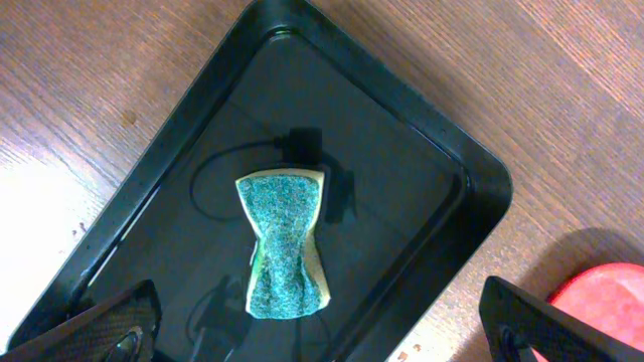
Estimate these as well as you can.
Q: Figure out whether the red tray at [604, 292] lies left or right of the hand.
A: Right.
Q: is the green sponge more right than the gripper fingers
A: No.
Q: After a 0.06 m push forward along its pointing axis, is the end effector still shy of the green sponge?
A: Yes.
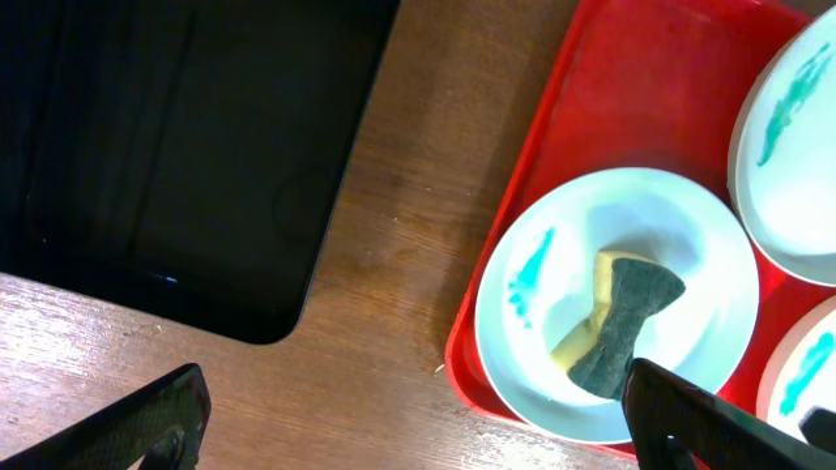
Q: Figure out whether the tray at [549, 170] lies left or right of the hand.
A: Right.
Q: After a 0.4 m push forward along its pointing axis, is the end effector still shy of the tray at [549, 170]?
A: No.
